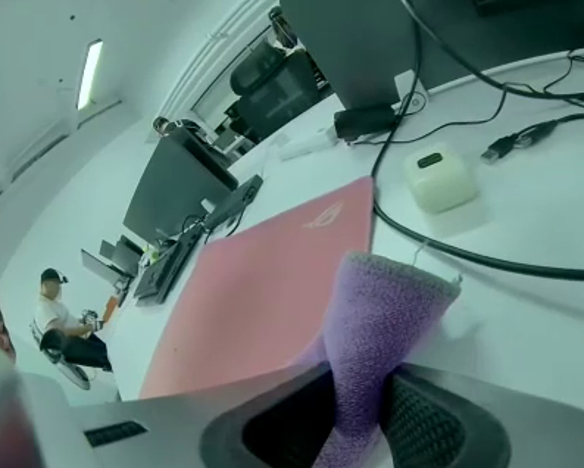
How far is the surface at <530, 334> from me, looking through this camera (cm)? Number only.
6.1
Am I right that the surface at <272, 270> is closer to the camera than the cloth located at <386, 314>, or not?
No.
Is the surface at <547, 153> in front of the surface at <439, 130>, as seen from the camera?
Yes.
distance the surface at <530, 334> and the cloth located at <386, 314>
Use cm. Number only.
8.1
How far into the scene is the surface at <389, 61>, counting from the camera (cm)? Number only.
26.6
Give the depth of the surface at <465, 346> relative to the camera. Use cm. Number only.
8.4
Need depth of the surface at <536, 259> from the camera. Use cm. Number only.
7.6
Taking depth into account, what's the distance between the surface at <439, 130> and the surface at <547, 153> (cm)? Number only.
13.5
